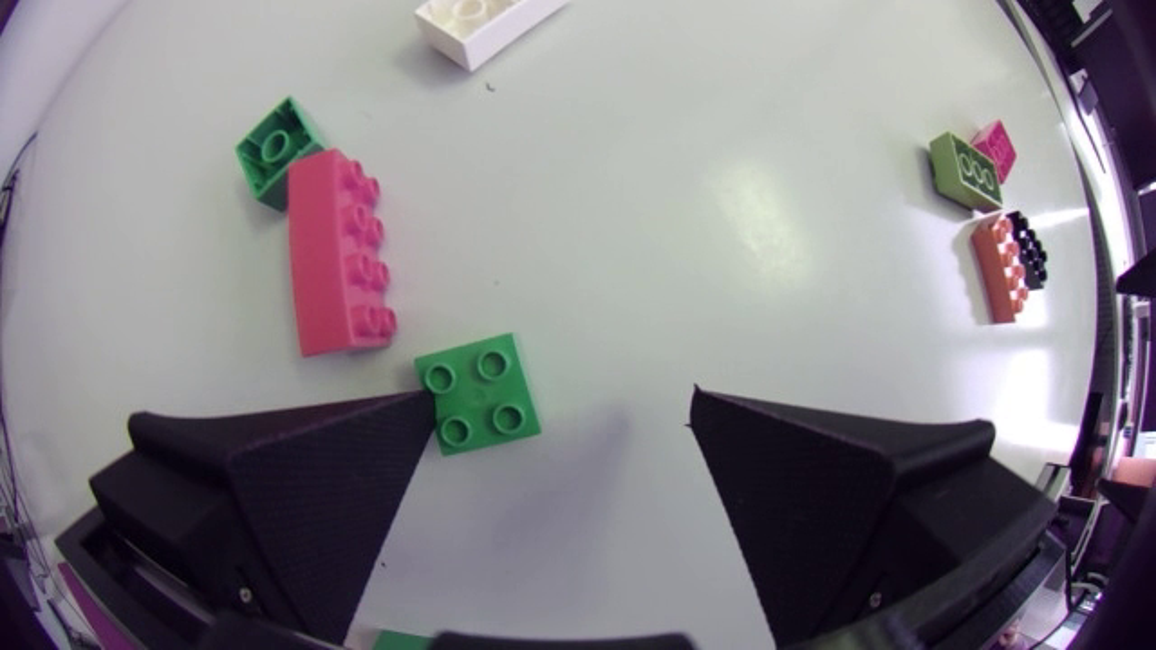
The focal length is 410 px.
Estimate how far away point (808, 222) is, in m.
0.144
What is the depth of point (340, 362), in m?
0.133
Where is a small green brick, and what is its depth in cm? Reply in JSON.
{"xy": [474, 392], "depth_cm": 11.4}
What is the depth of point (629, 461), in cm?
13.3
